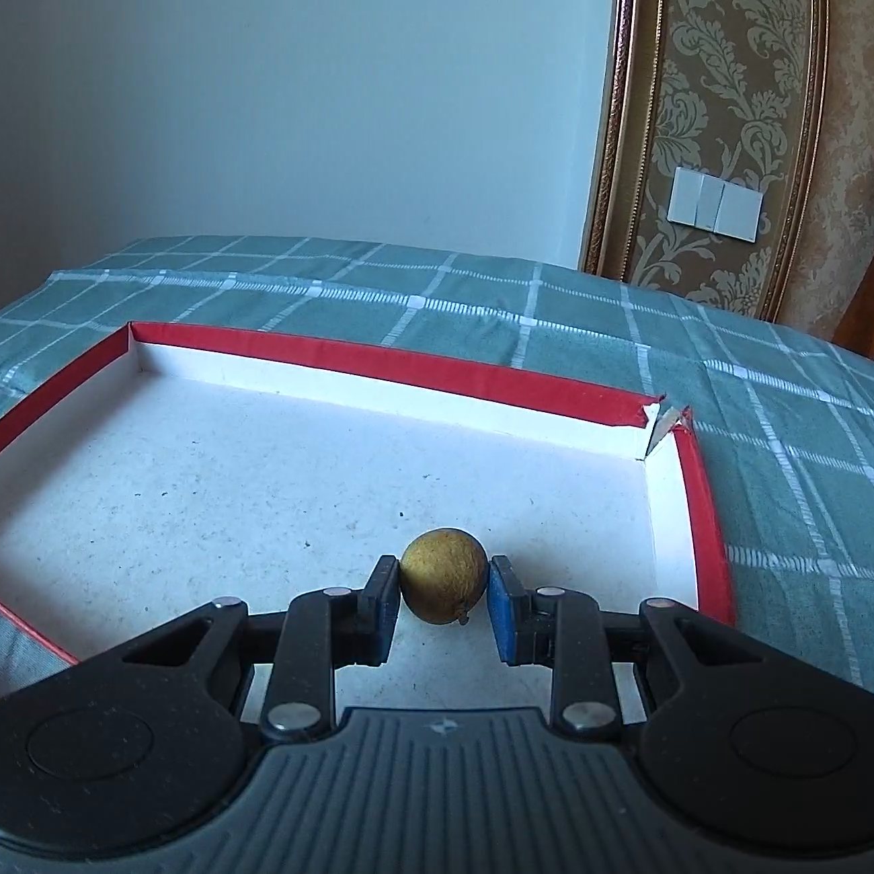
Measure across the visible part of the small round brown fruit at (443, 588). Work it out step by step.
True size ~ 2.7 cm
Endpoints: (443, 528), (443, 623)
Size in the image = 623 - 528 = 95 px
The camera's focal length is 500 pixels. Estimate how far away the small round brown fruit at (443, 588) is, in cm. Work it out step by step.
Depth = focal length * true size / size in the image = 500 * 2.7 / 95 = 14.2 cm
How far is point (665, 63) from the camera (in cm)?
50.9
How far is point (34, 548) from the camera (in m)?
0.163
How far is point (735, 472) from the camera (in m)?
0.248
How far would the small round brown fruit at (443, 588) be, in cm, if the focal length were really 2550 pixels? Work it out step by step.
Depth = focal length * true size / size in the image = 2550 * 2.7 / 95 = 72.5 cm
